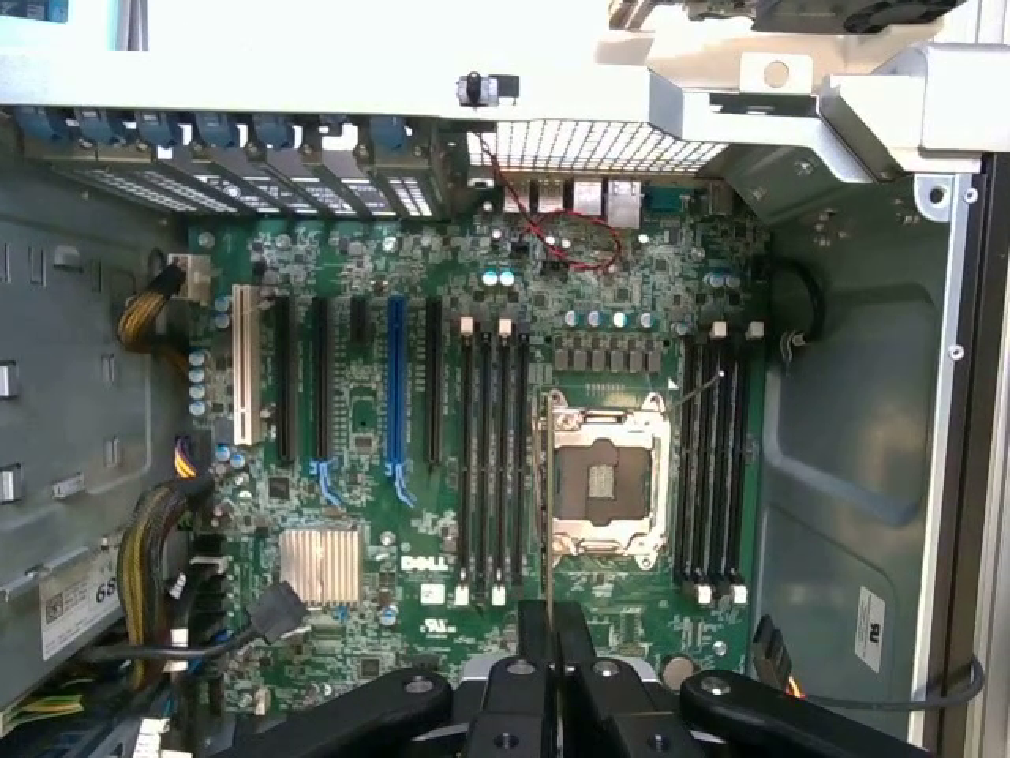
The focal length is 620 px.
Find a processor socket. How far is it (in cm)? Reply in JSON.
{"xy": [611, 454], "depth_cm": 35.4}
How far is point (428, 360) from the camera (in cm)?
34.6
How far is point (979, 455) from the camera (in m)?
0.203
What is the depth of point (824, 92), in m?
0.206
